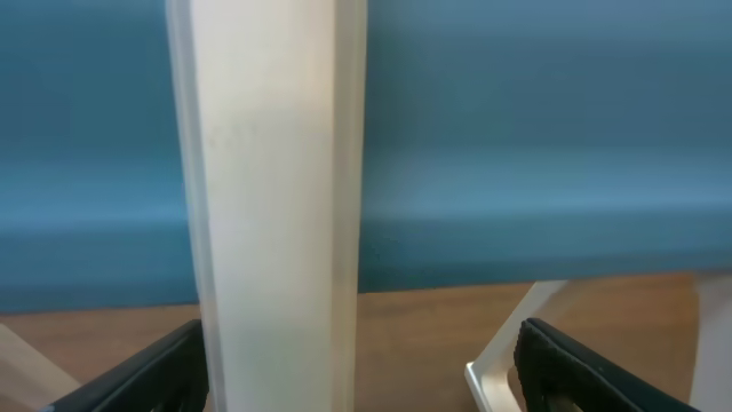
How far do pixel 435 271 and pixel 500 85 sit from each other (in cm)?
4.5

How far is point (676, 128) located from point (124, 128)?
124 mm

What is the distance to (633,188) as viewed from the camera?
0.302 ft

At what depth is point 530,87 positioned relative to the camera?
0.083 meters

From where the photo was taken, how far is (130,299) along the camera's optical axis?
8.1 cm

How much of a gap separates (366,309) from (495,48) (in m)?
0.306

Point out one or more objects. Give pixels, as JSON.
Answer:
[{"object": "pipette", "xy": [275, 206]}]

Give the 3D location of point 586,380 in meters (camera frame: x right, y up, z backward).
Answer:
(0.041, -0.032, -0.069)

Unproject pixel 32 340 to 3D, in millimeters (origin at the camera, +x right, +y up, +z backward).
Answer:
(-274, -110, -309)

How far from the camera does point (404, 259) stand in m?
0.087

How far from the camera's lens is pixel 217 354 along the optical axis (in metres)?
0.071

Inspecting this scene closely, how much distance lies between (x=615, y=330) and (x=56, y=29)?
1.410 feet

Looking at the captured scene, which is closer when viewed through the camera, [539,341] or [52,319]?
[539,341]

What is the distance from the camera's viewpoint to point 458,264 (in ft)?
0.294

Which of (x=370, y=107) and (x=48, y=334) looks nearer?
(x=370, y=107)

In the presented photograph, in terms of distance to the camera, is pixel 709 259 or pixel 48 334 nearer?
pixel 709 259

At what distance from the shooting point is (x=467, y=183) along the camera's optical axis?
0.086 metres

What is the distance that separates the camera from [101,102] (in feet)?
0.232
